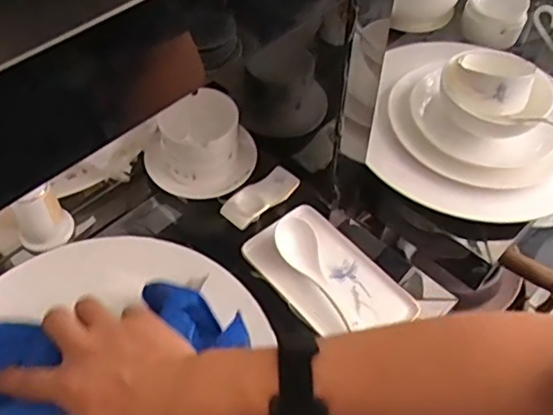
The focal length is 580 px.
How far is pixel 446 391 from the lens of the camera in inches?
12.42

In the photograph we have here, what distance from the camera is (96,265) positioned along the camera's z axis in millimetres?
505

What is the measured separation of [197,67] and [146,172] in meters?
0.138

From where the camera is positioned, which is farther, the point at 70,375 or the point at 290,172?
the point at 290,172

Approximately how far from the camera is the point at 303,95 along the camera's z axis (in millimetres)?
603

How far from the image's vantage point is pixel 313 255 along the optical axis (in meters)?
0.523

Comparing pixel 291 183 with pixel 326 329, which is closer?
pixel 326 329

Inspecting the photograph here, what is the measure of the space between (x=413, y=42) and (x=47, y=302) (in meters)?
0.555

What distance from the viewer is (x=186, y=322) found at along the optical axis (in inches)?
17.52

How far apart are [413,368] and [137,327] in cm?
19.1

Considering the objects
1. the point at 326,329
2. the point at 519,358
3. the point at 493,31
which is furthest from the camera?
the point at 493,31

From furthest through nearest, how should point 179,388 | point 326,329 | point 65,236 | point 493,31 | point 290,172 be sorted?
1. point 493,31
2. point 290,172
3. point 65,236
4. point 326,329
5. point 179,388

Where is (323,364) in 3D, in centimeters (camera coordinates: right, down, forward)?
(2.8, 9.3, 34.3)

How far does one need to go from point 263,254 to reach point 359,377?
8.10 inches

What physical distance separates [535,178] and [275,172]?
0.254m

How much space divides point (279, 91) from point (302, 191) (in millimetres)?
106

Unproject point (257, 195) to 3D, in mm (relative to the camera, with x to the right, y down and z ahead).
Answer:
(-18, -11, 559)

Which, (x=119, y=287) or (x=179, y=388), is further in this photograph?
(x=119, y=287)

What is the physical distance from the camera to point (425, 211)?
0.569m

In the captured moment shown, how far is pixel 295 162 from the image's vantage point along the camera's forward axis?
59.0 centimetres

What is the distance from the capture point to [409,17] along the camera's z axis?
0.789 metres

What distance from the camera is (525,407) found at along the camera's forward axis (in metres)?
0.310

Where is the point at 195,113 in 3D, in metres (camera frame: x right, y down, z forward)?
(-0.075, -0.088, 0.532)
